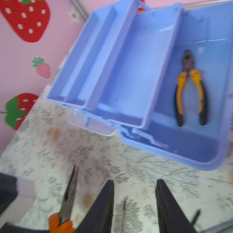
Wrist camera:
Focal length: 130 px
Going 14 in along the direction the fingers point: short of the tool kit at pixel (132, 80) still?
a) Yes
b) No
b) No
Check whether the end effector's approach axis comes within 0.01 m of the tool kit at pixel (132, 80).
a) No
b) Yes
a) No
